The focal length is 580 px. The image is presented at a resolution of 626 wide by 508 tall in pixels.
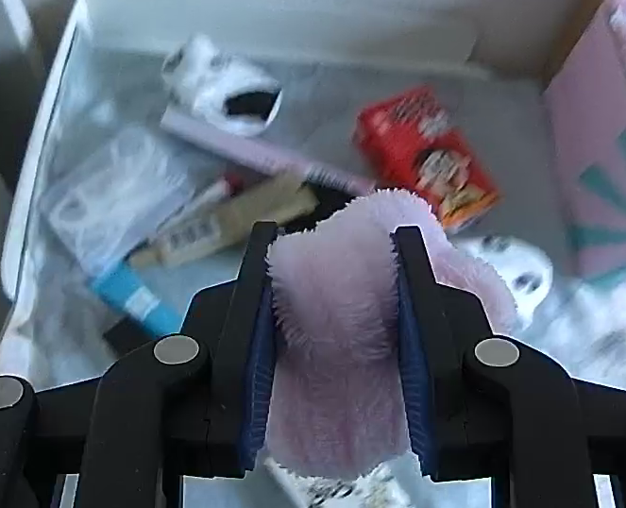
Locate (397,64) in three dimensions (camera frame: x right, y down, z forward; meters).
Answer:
(0.061, -0.135, 0.398)

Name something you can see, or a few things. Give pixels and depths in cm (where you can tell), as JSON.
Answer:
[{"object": "fluffy pink sock", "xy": [330, 317], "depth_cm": 11.1}, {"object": "clear plastic box", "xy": [116, 192]}, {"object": "red carton", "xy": [427, 159], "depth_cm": 36.2}, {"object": "printed packet", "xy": [351, 502], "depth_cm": 29.0}]

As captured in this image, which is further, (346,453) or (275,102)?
(275,102)

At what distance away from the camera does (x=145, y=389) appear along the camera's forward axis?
2.92 inches

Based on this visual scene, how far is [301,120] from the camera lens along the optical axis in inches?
14.73

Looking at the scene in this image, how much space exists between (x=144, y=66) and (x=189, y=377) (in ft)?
1.15

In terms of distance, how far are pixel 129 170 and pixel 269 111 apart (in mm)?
99

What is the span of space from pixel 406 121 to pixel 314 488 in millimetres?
236

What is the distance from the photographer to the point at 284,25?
394mm

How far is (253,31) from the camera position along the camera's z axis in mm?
393

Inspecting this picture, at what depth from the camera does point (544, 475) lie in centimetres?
5.9

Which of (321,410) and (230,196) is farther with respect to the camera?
(230,196)

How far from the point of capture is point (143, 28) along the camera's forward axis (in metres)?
0.39

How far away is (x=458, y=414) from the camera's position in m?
0.07

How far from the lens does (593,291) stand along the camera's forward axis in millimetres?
343

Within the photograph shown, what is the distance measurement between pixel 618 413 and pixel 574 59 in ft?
1.18

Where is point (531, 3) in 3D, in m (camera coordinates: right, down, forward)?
(0.150, -0.167, 0.350)
